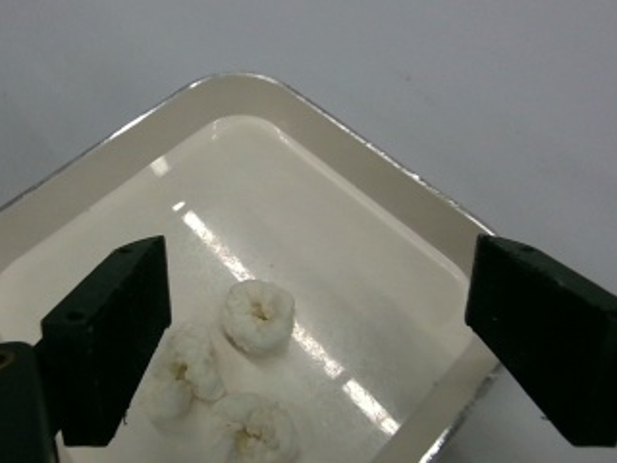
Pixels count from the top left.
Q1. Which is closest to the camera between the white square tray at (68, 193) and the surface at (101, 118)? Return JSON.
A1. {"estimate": "white square tray at (68, 193)"}

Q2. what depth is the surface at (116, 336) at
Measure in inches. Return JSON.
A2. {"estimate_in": 2.7}

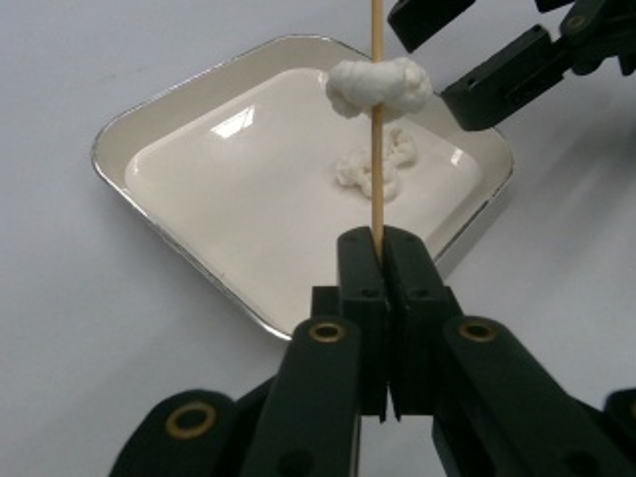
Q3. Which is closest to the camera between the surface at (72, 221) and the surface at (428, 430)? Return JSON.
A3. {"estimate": "surface at (428, 430)"}

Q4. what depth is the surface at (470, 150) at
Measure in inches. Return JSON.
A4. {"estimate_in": 8.6}

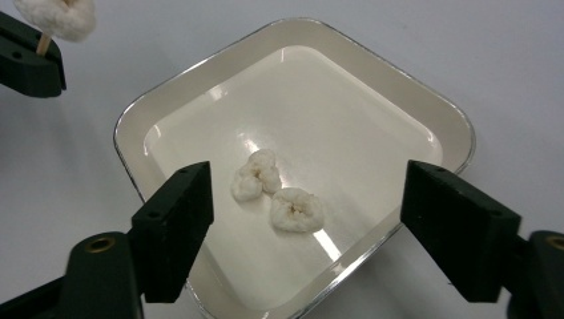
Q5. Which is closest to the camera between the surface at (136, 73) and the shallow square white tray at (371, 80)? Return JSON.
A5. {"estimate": "shallow square white tray at (371, 80)"}

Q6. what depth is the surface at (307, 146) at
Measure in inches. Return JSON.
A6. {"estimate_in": 6.3}

